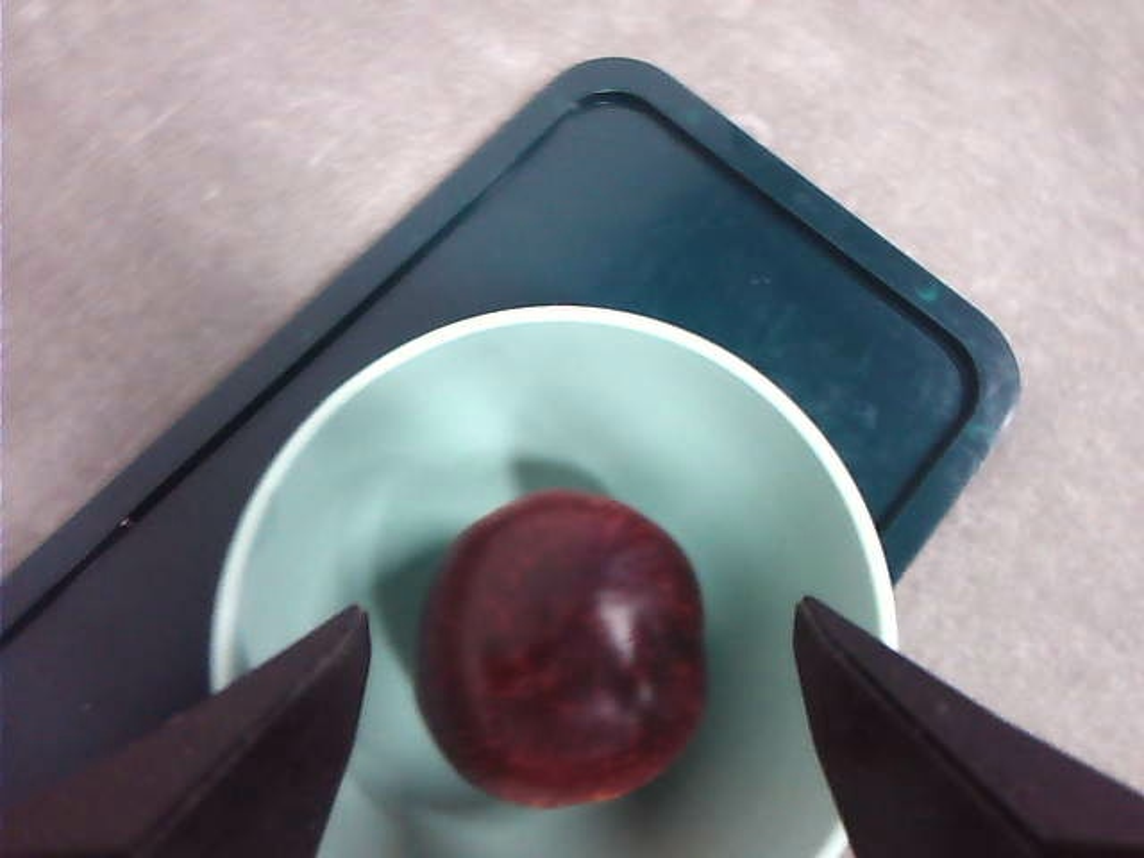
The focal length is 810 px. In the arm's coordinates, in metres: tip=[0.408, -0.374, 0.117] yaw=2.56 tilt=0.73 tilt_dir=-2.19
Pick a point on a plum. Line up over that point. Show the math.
Plum: at (563, 647)
Going straight down, the gripper lands at: (587, 648)
Error right in the image: about -0.004 m
Error up in the image: about -0.001 m
Image right, in the arm's axes = (cos(yaw), sin(yaw)) = (cos(2.56), sin(2.56)) = (-0.836, 0.549)
Image up, in the arm's axes = (-sin(yaw), cos(yaw)) = (-0.549, -0.836)
Move = error right * image right + error up * image up = -0.004 * (-0.836, 0.549) + (-0.001) * (-0.549, -0.836) = (0.004, -0.001) m
New position = tip + move = (0.408, -0.374) + (0.004, -0.001) = (0.412, -0.375) m
Length of the move = sqrt(0.004^2 + (-0.001)^2) = 0.004 m
Lined up before the move (within 0.02 m)? 0.004 < 0.02, so yes
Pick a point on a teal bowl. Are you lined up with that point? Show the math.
Teal bowl: at (385, 449)
Going straight down, the gripper lands at: (587, 648)
Error right in the image: about -0.043 m
Error up in the image: about 0.042 m
Image right, in the arm's axes = (cos(yaw), sin(yaw)) = (cos(2.56), sin(2.56)) = (-0.836, 0.549)
Image up, in the arm's axes = (-sin(yaw), cos(yaw)) = (-0.549, -0.836)
Move = error right * image right + error up * image up = -0.043 * (-0.836, 0.549) + 0.042 * (-0.549, -0.836) = (0.013, -0.059) m
New position = tip + move = (0.408, -0.374) + (0.013, -0.059) = (0.421, -0.433) m
Length of the move = sqrt(0.013^2 + (-0.059)^2) = 0.060 m
Lined up (within 0.02 m)? 0.060 >= 0.02, so no
